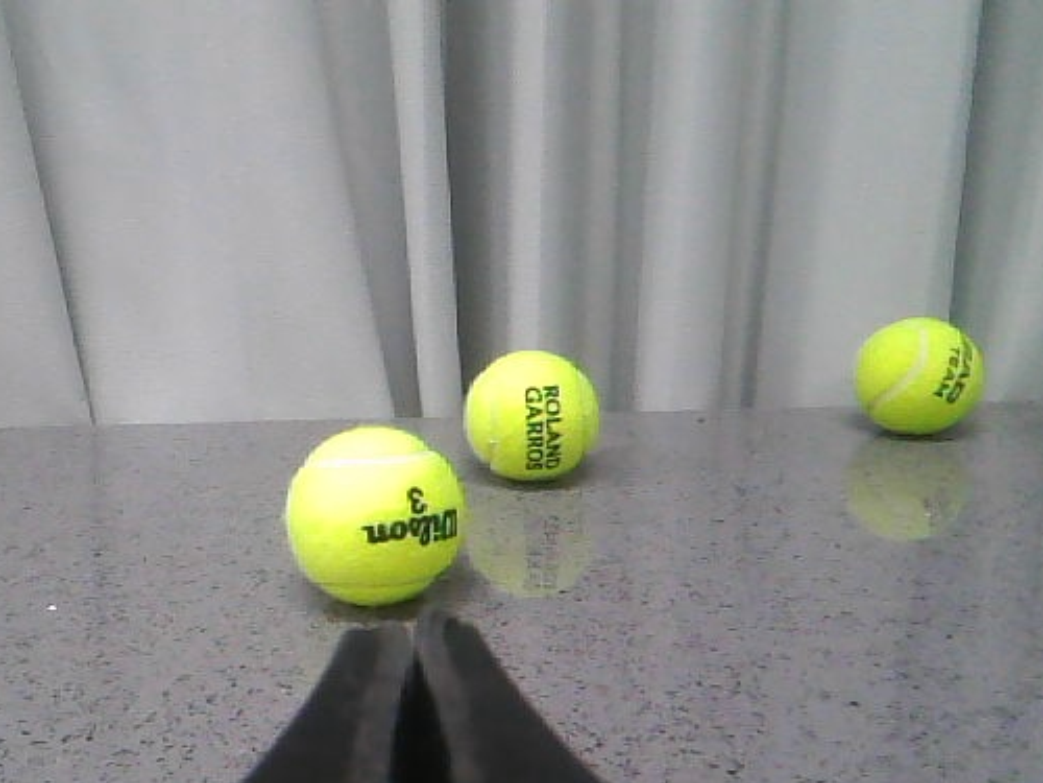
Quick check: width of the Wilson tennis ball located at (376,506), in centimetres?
6.7 centimetres.
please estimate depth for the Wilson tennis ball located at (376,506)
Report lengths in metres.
0.364 metres.
